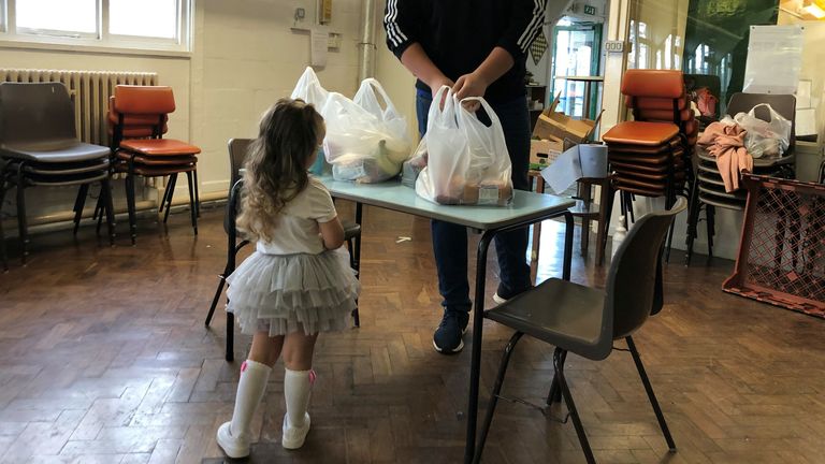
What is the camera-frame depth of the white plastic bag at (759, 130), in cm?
390.2
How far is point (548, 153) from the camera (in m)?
4.492
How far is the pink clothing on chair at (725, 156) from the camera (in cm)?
383.4
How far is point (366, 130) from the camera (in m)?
2.439
